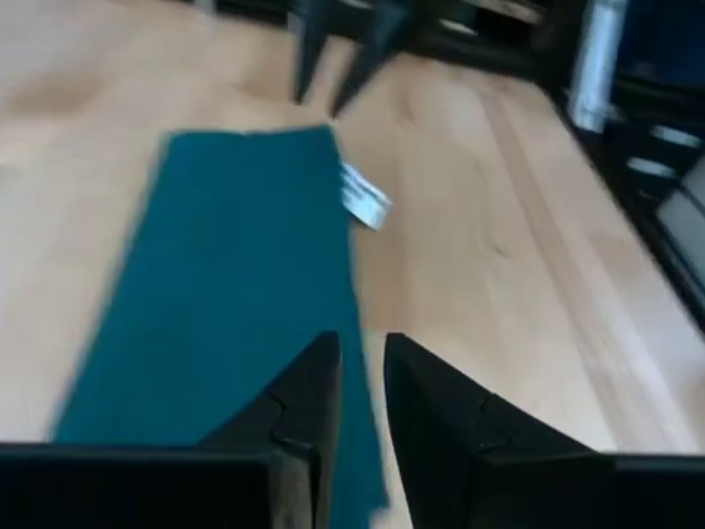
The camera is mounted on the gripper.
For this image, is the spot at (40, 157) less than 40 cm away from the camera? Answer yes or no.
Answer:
yes
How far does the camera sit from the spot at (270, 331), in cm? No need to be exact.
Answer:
Looks like 22 cm.
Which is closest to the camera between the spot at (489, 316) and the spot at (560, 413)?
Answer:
Pretty sure it's the spot at (560, 413).
